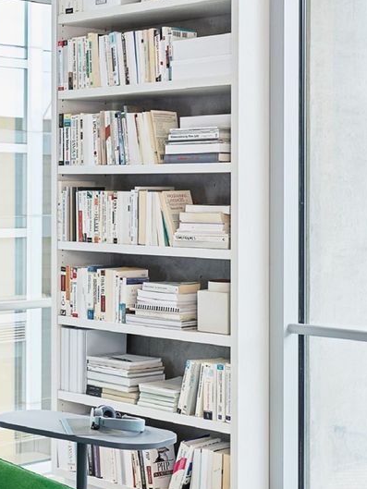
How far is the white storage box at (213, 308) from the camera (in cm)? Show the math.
Edges: (213, 281), (213, 333)
Actual size ~ 19.2 cm
Apparent size = 333 - 281 = 52 px
Focal length ~ 1110 px
Depth = focal length * actual size / apparent size = 1110 * 19.2 / 52 = 409.8 cm
